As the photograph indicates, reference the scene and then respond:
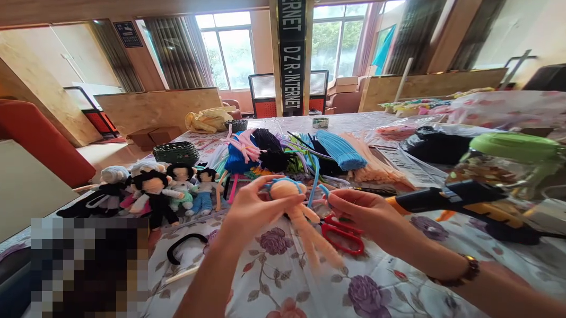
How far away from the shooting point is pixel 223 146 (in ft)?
1.989

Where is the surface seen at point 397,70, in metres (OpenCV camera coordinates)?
(1.454, -1.517, 2.241)

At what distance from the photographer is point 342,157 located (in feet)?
1.392

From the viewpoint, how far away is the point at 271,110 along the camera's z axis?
284.3 cm

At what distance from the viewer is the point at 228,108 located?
0.954 meters

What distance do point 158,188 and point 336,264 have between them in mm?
323

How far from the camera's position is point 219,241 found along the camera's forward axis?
0.169 metres

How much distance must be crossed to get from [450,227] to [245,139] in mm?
479

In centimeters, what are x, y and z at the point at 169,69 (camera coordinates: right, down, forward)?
(-152.8, -160.7, 213.1)

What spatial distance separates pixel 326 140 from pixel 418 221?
340mm

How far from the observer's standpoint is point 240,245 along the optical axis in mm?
178

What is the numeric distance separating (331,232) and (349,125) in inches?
31.32

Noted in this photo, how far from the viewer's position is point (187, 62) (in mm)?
2156

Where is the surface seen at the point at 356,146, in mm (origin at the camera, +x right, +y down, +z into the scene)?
(222, -51, 529)

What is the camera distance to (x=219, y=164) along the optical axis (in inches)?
18.60

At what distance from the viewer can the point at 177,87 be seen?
7.701 feet
